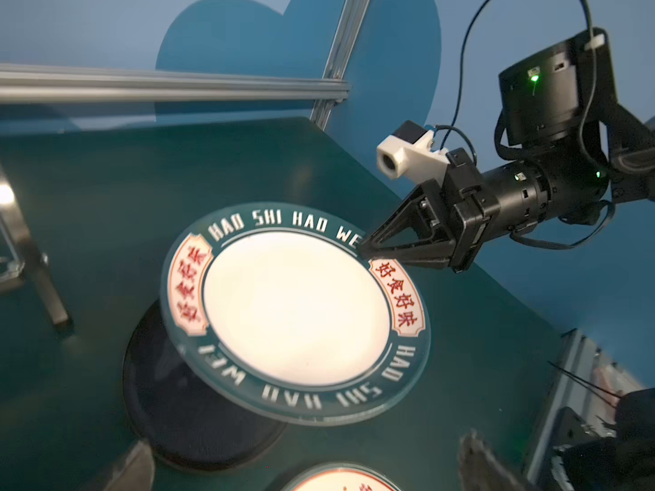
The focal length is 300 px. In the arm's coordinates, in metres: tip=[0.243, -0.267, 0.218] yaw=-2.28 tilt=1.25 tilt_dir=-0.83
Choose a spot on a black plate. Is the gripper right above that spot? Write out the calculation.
Black plate: at (184, 413)
Spot straight below the gripper: below the image
Gap right in the image ≈ -0.041 m
Gap up in the image ≈ 0.075 m
Image right, in the arm's axes = (cos(yaw), sin(yaw)) = (cos(-2.28), sin(-2.28)) = (-0.651, -0.759)
Image up, in the arm's axes = (-sin(yaw), cos(yaw)) = (0.759, -0.651)
Move = gap right * image right + gap up * image up = -0.041 * (-0.651, -0.759) + 0.075 * (0.759, -0.651) = (0.084, -0.018) m
Target = tip + move = (0.243, -0.267) + (0.084, -0.018) = (0.327, -0.285) m
Distance to move = sqrt(0.084^2 + (-0.018)^2) = 0.086 m
Lined up (within 0.02 m)? 0.086 >= 0.02, so no
